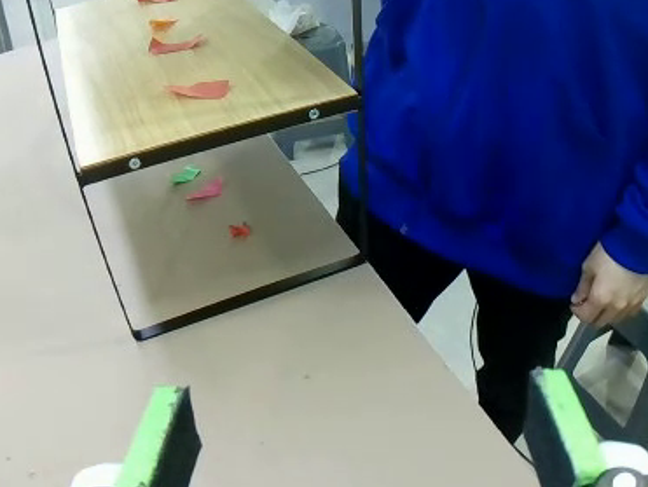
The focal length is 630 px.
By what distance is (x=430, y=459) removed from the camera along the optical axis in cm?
39.6

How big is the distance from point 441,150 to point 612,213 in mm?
179

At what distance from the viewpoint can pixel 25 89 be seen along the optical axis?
88.2 cm

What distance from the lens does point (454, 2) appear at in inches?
20.66

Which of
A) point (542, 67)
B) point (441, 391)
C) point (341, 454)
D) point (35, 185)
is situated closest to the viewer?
point (341, 454)

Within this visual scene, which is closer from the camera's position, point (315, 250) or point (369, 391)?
point (369, 391)

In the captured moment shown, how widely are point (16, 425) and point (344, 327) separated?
268 mm

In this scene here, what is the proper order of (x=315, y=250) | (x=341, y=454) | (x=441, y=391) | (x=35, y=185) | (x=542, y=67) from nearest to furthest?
(x=341, y=454) → (x=441, y=391) → (x=542, y=67) → (x=315, y=250) → (x=35, y=185)

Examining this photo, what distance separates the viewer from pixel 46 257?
575 mm

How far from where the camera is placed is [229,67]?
49.0 cm

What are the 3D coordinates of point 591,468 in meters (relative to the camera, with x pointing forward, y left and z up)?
(0.099, -0.047, -0.040)

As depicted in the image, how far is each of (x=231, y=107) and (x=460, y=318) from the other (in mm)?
1213

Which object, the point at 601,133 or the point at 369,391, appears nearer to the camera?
the point at 369,391

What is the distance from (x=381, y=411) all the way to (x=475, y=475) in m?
0.082

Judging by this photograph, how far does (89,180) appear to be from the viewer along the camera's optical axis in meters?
0.392

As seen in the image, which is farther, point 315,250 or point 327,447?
point 315,250

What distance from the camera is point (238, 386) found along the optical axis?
45.2cm

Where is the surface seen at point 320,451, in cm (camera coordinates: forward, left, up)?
(40.7, 0.3, -14.0)

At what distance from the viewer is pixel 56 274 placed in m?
0.555

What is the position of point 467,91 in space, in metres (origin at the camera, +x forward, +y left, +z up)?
(0.554, -0.131, 0.138)

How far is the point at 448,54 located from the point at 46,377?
1.474ft

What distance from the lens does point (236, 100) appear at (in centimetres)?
44.3

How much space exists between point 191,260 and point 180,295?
4.4cm
